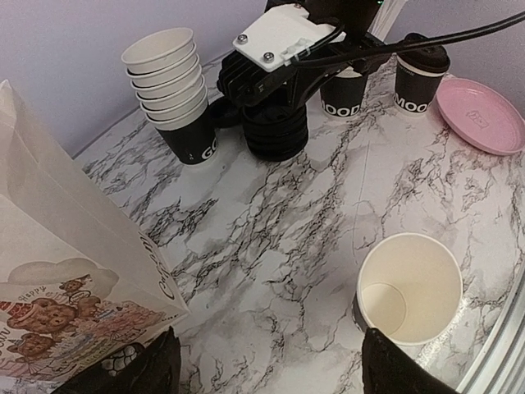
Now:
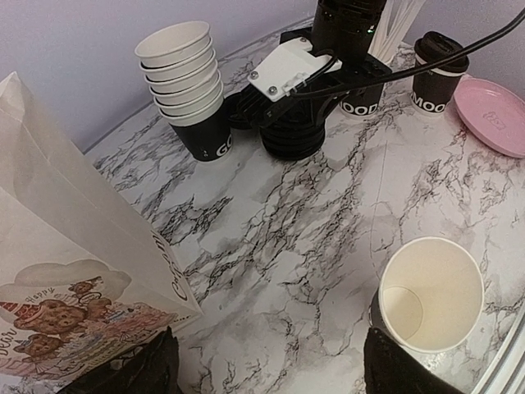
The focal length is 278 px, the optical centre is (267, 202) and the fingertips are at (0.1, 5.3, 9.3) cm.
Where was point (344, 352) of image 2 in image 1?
[329, 348]
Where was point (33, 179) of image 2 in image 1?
[25, 182]
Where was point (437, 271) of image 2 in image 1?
[417, 266]
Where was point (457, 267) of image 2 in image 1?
[436, 262]
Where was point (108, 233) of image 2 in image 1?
[97, 233]
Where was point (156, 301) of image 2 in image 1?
[144, 300]
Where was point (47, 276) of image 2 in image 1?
[39, 274]
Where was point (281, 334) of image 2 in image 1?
[267, 331]
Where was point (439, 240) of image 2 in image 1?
[417, 236]
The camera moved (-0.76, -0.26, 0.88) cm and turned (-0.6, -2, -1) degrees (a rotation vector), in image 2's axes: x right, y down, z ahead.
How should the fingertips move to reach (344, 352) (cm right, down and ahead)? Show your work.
Match in image 1: (329, 348)
Lens distortion: too large to triangulate
Depth by eye ~ 25.0 cm
Right of the camera ~ 8.0 cm
Down from the camera ~ 15.4 cm
From the fingertips = (right, down, depth) - fingertips = (8.0, 15.4, 25.0) - (0.1, 5.3, 9.3) = (7.9, 10.1, 15.7) cm
If I closed now, would that point be between the fingertips? no
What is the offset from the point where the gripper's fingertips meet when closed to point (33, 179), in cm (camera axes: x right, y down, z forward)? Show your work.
Match in image 1: (25, 182)
Lens distortion: too large to triangulate
Depth by eye ~ 10.8 cm
Right of the camera ~ -12.2 cm
Down from the camera ~ -1.2 cm
From the fingertips = (right, down, depth) - fingertips = (-12.2, -1.2, 10.8) - (0.1, 5.3, 9.3) = (-12.3, -6.5, 1.5) cm
If I closed now, would that point be between the fingertips? no
